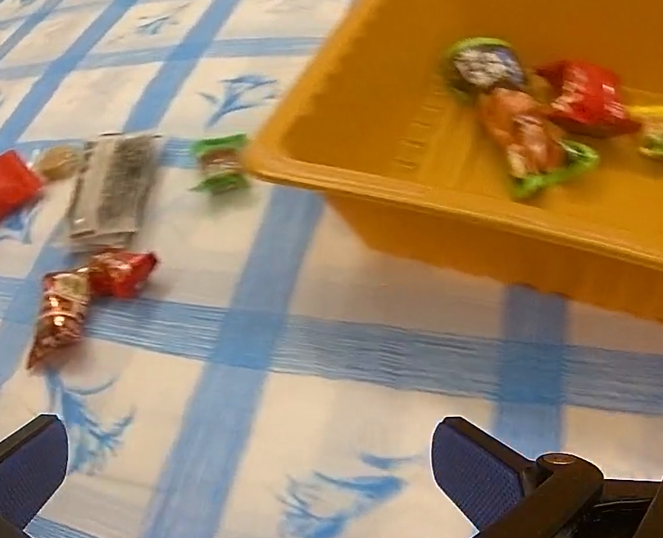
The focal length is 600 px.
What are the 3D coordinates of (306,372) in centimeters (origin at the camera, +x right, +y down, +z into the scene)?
(-1.0, 4.1, 24.1)

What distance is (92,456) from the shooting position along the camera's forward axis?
0.749ft

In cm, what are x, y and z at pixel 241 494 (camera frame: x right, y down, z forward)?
(-3.1, 8.2, 21.2)

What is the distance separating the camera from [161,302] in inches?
10.79

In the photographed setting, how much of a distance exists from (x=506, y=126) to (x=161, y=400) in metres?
0.202

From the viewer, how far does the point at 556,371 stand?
22.4cm

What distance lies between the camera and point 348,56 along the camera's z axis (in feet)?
0.890

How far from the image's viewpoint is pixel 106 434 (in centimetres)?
23.4

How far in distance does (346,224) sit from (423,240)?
0.170 feet

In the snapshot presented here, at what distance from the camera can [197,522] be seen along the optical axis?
20.6 cm

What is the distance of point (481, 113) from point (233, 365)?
0.179 meters

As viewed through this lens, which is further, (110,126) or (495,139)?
(110,126)

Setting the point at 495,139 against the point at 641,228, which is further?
the point at 495,139

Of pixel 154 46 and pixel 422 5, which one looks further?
pixel 154 46

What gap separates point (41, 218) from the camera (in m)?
0.330

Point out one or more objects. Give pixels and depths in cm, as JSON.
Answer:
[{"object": "tablecloth", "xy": [333, 391], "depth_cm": 23.4}, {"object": "orange tray", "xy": [424, 194], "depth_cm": 20.1}]

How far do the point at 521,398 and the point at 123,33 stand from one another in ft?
1.396

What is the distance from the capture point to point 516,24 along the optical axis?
33.0cm
